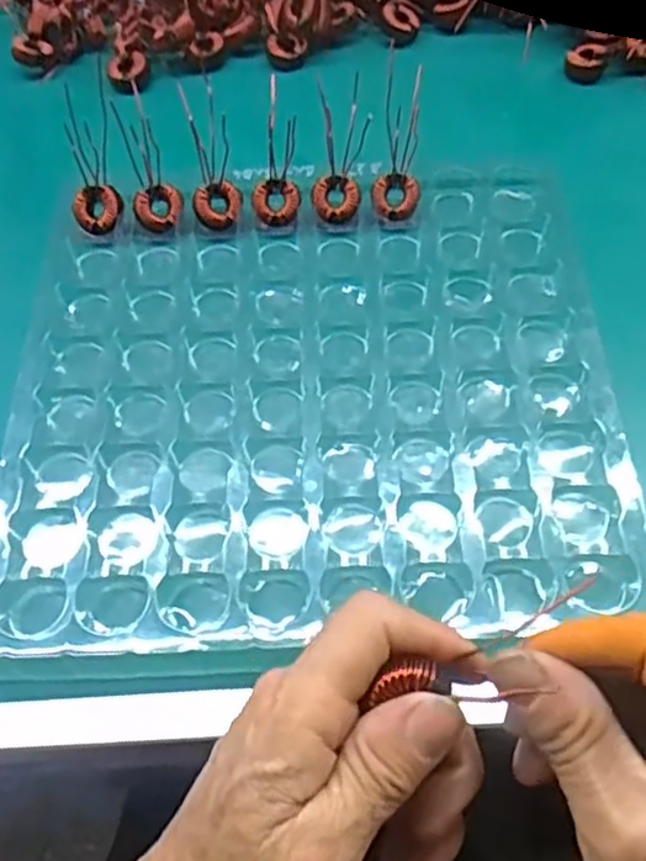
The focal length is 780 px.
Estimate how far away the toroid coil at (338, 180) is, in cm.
44.9
